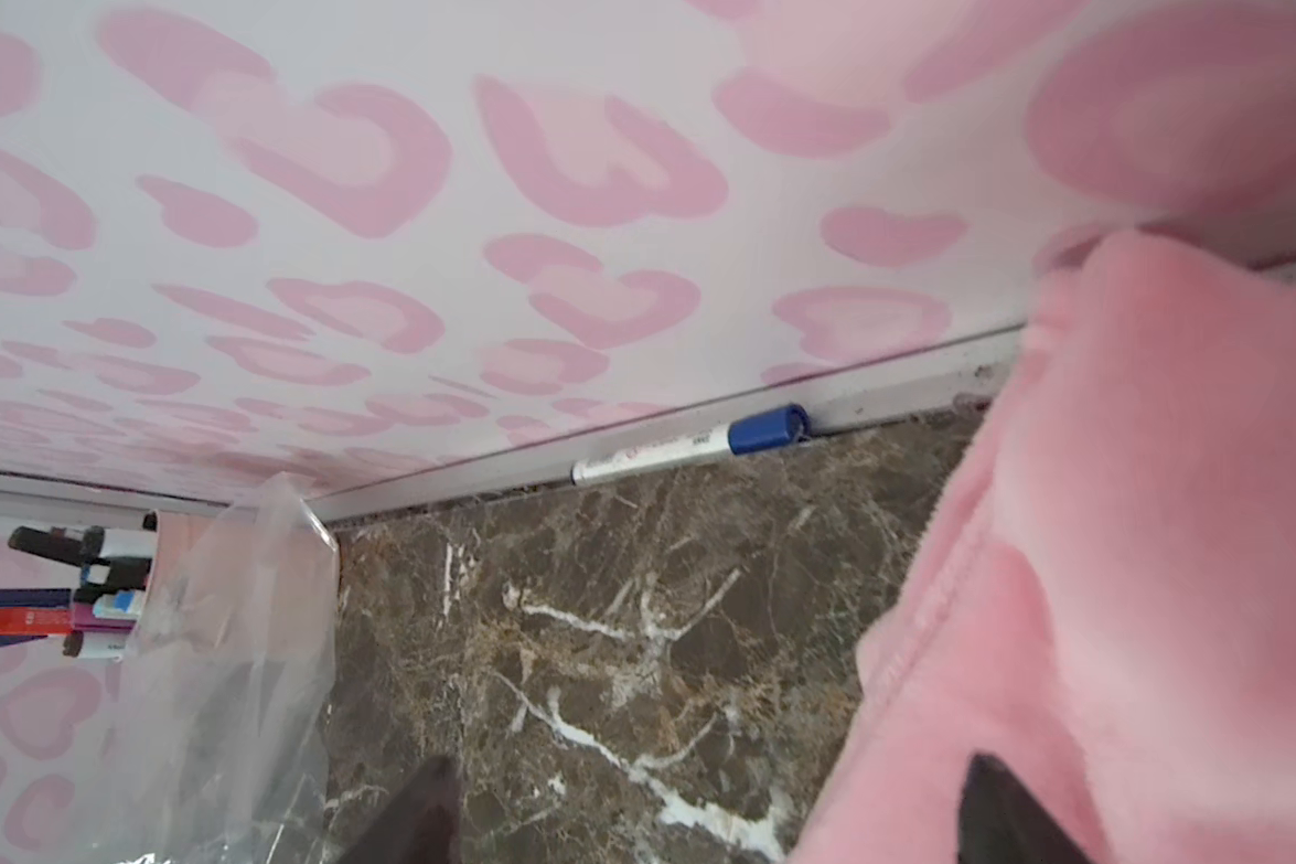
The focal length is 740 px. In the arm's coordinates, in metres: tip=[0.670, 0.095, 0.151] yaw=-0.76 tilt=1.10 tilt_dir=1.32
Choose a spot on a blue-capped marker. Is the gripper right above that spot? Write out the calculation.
Blue-capped marker: at (689, 447)
Where the gripper would land: (1088, 773)
Offset right in the image ≈ -0.141 m
Offset up in the image ≈ 0.114 m
Image right, in the arm's axes = (cos(yaw), sin(yaw)) = (cos(-0.76), sin(-0.76)) = (0.725, -0.689)
Image up, in the arm's axes = (-sin(yaw), cos(yaw)) = (0.689, 0.725)
Move = offset right × image right + offset up × image up = -0.141 × (0.725, -0.689) + 0.114 × (0.689, 0.725) = (-0.024, 0.180) m
New position = tip + move = (0.670, 0.095) + (-0.024, 0.180) = (0.646, 0.275) m
Length of the move = √((-0.024)² + 0.180²) = 0.182 m
Lined up (within 0.02 m)? 0.182 ≥ 0.02, so no
